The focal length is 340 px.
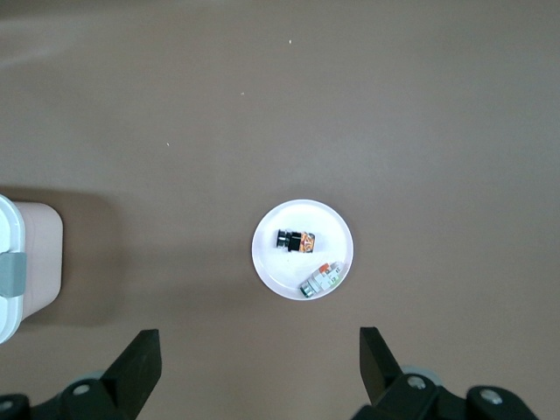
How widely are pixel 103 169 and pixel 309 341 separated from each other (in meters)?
0.507

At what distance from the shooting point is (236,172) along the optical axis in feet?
2.069

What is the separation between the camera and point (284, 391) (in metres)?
0.647

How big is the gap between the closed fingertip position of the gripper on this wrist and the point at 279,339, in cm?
51.3

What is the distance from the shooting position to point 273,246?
63.0 cm

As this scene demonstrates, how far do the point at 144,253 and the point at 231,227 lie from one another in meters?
0.173

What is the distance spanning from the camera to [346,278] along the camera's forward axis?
25.02 inches

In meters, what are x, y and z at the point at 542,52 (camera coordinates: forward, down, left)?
(0.608, -0.289, -0.472)

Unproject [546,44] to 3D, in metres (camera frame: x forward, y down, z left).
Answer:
(0.608, -0.302, -0.478)

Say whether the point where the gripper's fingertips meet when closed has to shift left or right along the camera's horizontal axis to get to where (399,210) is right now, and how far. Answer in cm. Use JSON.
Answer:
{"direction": "right", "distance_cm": 22.9}

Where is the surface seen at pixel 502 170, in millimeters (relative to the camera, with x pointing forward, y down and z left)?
(620, -76, -408)

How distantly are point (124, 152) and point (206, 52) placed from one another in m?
0.242

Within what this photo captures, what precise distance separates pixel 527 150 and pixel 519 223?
0.442 feet

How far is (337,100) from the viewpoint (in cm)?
62.0

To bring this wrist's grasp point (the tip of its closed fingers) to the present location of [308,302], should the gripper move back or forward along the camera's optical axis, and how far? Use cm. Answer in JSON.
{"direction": "forward", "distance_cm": 47.5}

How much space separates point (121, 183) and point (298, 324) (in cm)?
42.8

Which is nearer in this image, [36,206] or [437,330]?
[36,206]

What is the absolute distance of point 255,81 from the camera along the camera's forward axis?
621mm

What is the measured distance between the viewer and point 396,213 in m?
0.628

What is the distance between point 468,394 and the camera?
0.101 metres

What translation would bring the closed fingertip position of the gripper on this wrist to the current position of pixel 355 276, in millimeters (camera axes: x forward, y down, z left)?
(471, 63, -149)

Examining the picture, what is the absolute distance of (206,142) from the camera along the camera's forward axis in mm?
628

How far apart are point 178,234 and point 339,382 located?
41.8cm

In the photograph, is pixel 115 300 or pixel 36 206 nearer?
pixel 36 206
